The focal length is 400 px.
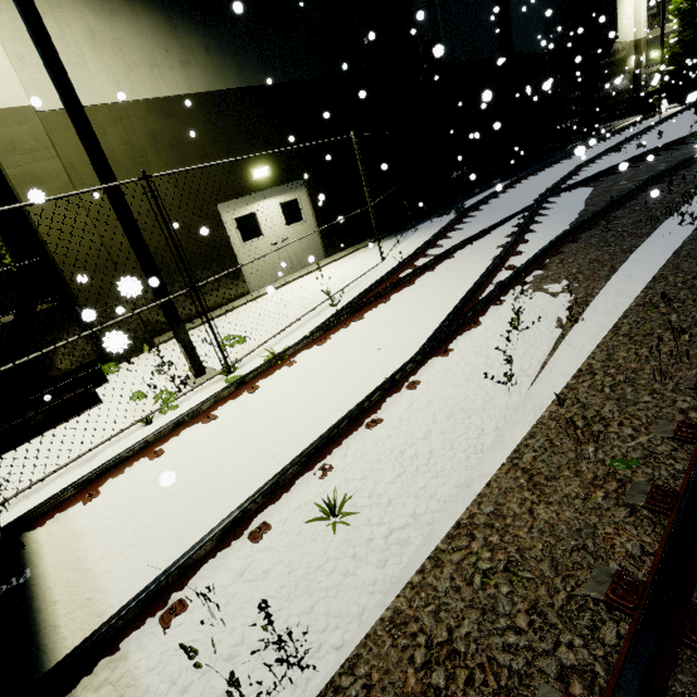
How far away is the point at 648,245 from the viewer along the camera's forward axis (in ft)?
22.2

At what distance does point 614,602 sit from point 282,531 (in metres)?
2.06

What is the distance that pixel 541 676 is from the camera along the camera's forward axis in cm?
188

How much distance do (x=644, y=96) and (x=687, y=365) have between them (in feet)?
102

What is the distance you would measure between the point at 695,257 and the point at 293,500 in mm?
6328

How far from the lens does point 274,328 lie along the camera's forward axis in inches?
320

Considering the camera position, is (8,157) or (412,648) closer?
(412,648)

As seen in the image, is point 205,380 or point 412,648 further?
point 205,380

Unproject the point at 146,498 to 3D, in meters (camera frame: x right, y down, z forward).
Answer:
(-1.95, 1.45, 3.85)

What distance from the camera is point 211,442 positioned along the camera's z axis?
14.7ft

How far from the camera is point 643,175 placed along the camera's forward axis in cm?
1112

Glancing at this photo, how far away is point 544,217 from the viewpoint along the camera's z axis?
31.0 feet

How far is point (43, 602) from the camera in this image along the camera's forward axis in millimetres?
3020

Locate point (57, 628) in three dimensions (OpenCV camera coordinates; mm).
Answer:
(-2037, 1958, 2778)

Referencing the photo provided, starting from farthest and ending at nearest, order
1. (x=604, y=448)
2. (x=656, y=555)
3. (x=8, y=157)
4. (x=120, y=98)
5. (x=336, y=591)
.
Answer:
(x=120, y=98) → (x=8, y=157) → (x=604, y=448) → (x=336, y=591) → (x=656, y=555)

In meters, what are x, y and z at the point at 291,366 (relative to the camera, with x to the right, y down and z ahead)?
(-0.82, 0.26, 5.70)

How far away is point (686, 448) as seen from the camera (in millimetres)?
2797

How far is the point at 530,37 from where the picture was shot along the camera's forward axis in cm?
1981

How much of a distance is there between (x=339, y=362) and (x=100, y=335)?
6.03 m

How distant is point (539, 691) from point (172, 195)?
35.0 feet

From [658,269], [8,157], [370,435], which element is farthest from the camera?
[8,157]

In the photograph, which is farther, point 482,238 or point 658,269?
point 482,238

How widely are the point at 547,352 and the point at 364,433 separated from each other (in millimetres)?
2287
